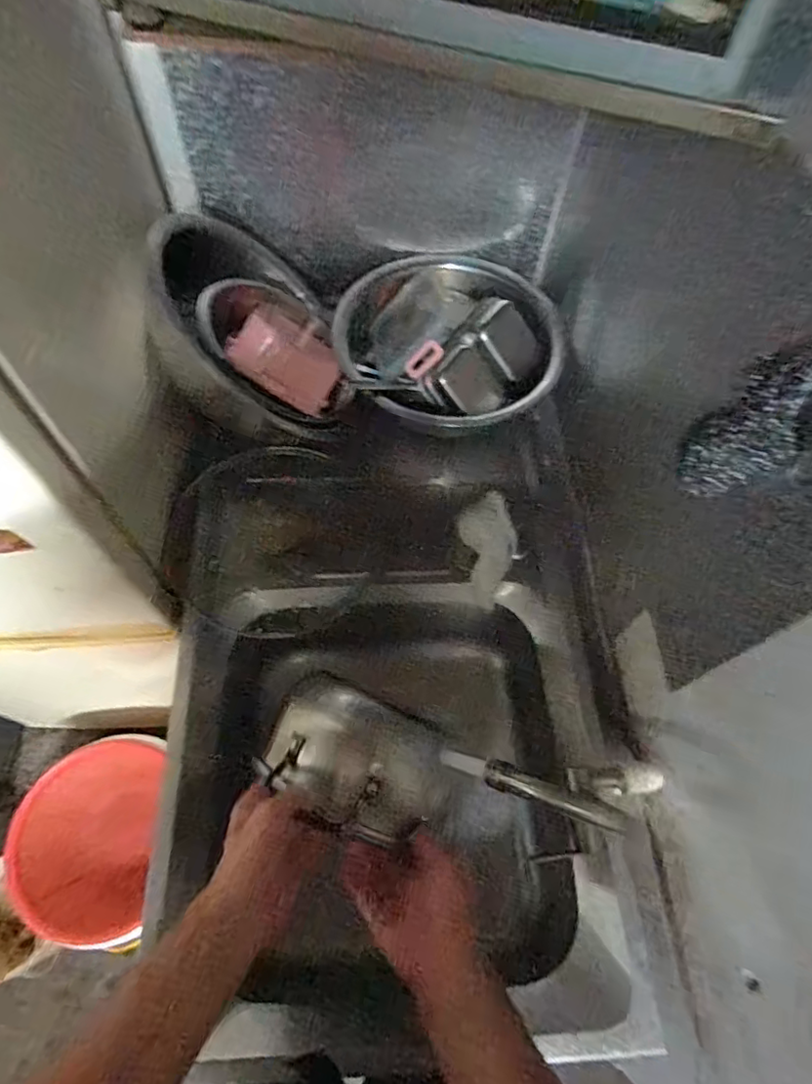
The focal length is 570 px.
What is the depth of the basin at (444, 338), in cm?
86.6
